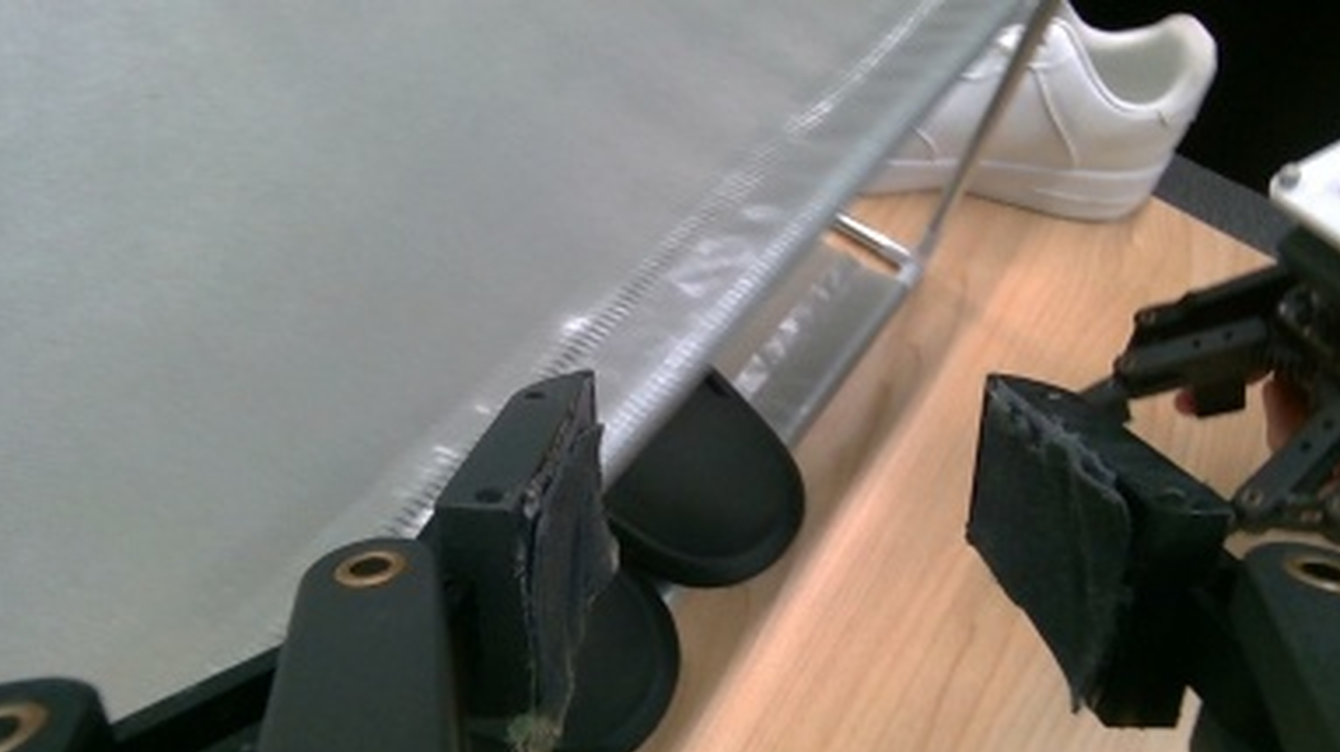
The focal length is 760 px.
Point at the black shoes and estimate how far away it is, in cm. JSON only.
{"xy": [708, 501], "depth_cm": 31.8}
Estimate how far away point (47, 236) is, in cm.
16.4
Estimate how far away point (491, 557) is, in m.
0.072
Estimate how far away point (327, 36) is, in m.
0.199
